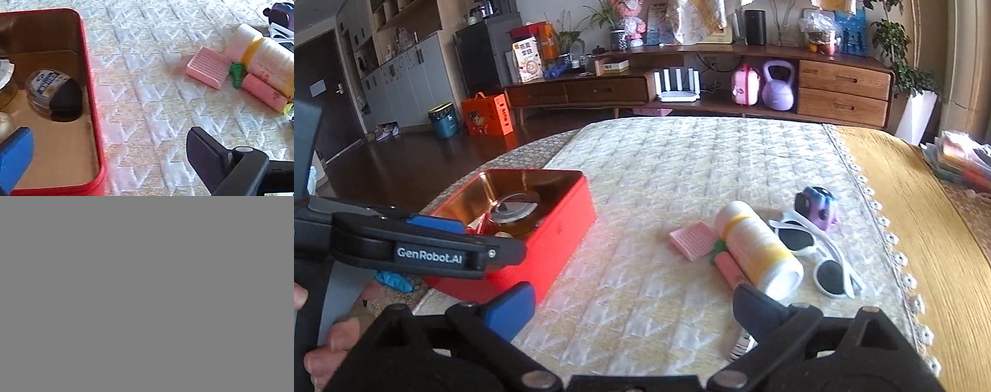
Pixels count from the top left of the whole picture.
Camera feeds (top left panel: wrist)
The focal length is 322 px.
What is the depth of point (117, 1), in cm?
42.8
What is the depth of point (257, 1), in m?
0.453
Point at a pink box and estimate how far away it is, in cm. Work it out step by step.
Location: (206, 66)
Opposite edges: (191, 58), (227, 76)
Size in the image = sqrt((227 - 191)**2 + (76 - 58)**2) = 40 px
Physical size ~ 4.4 cm
Depth = focal length * physical size / size in the image = 322 * 4.4 / 40 = 35.4 cm
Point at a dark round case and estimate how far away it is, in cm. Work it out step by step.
Location: (54, 92)
Opposite edges: (54, 70), (54, 120)
Size in the image = 120 - 70 = 50 px
Physical size ~ 4.6 cm
Depth = focal length * physical size / size in the image = 322 * 4.6 / 50 = 29.6 cm
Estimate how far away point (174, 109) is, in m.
0.295
